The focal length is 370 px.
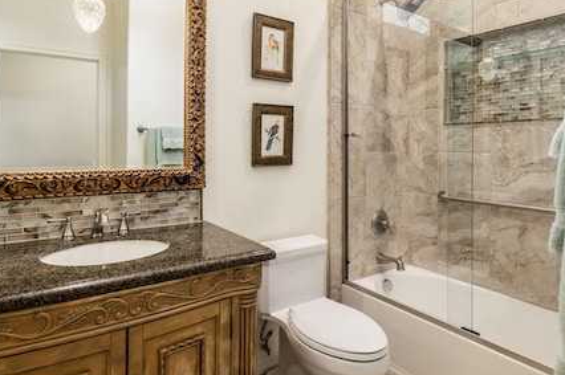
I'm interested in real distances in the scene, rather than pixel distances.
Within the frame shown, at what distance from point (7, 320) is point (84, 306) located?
179 mm

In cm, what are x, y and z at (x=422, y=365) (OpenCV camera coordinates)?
(71, 90, 201)

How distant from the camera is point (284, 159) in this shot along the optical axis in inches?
82.1

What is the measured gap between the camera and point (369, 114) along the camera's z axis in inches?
94.8

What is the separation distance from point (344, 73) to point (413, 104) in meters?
0.52

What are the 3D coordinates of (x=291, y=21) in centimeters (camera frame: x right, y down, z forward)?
(5, -94, 205)

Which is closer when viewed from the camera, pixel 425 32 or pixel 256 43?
pixel 256 43

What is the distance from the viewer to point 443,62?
2268 mm

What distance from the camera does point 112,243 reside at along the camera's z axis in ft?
4.90

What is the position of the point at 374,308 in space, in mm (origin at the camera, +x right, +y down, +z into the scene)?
(525, 685, 2230)

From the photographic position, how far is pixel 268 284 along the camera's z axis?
185 cm

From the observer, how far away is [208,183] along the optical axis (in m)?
1.85

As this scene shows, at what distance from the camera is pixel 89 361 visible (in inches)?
43.2

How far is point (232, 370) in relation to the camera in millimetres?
1405

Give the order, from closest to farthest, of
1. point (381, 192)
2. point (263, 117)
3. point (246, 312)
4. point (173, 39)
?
point (246, 312) → point (173, 39) → point (263, 117) → point (381, 192)

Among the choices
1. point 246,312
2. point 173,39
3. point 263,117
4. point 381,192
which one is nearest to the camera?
point 246,312

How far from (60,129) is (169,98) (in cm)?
47

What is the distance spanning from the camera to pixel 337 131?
2322 millimetres

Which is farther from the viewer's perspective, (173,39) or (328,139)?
(328,139)

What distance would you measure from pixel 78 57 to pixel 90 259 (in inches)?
32.0

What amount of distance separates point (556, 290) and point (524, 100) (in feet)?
3.38

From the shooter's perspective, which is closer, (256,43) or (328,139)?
(256,43)

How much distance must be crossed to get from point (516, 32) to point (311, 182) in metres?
1.42
